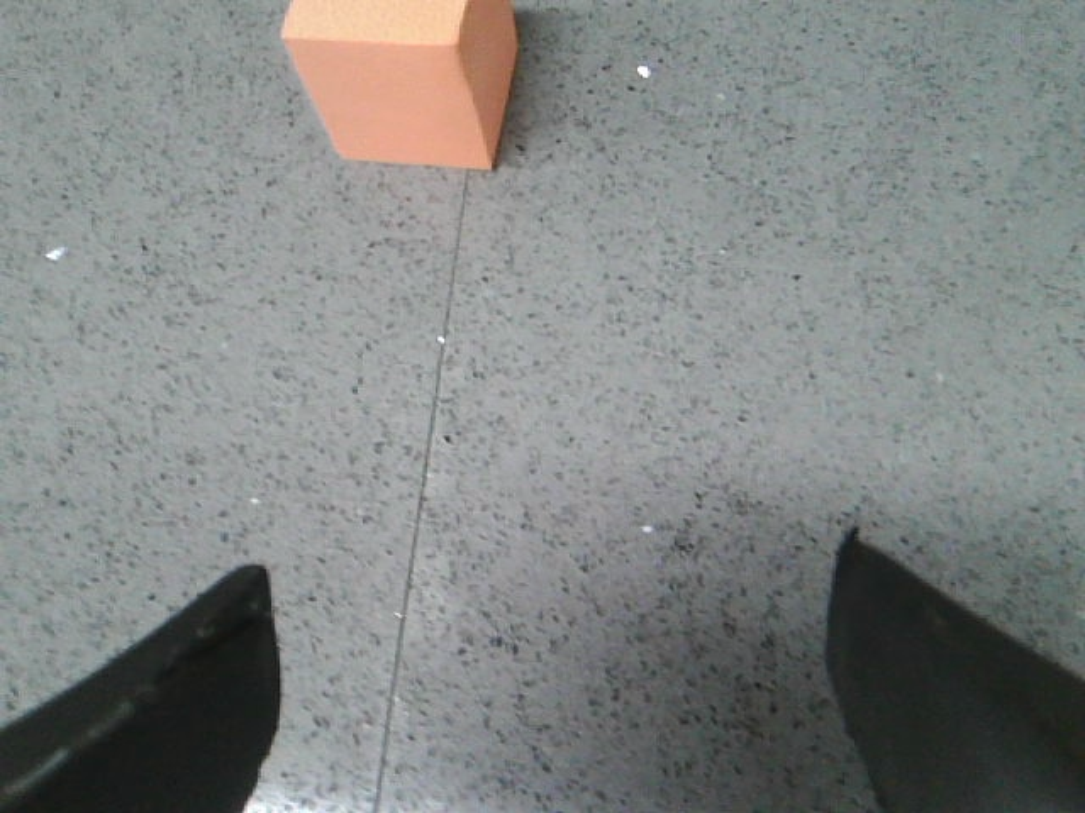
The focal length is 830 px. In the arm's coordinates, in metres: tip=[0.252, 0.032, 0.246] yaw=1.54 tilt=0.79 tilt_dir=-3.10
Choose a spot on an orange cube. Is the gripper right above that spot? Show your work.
Orange cube: pixel (404, 77)
Spot straight below the gripper: (594, 697)
Gap right in the image ≈ -0.053 m
Gap up in the image ≈ 0.189 m
Image right, in the arm's axes = (cos(yaw), sin(yaw)) = (cos(1.54), sin(1.54)) = (0.031, 1.000)
Image up, in the arm's axes = (-sin(yaw), cos(yaw)) = (-1.000, 0.031)
Move = gap right × image right + gap up × image up = -0.053 × (0.031, 1.000) + 0.189 × (-1.000, 0.031) = (-0.191, -0.047) m
Goal = tip + move = (0.252, 0.032) + (-0.191, -0.047) = (0.061, -0.015) m
Length of the move = √((-0.191)² + (-0.047)²) = 0.197 m
Lined up (within 0.02 m)? 0.197 ≥ 0.02, so no
